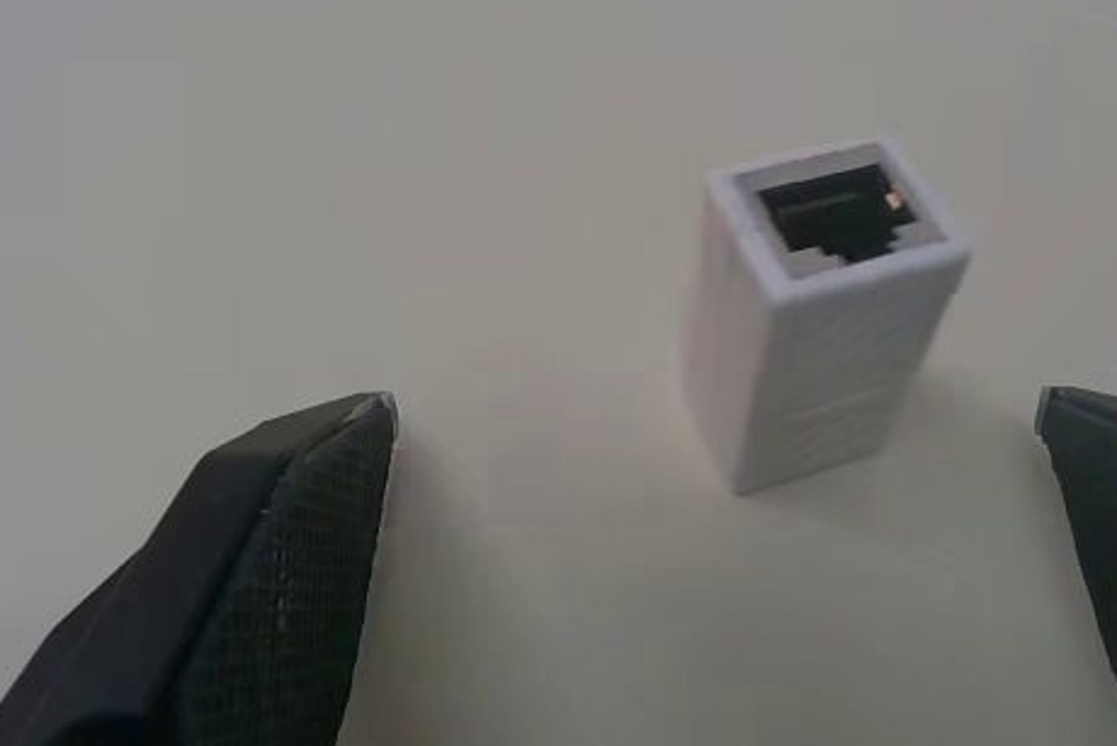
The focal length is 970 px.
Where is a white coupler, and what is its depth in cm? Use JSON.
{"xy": [819, 309], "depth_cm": 8.1}
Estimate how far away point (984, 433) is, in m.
0.11
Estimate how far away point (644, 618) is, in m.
0.10
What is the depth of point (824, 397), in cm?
9.1
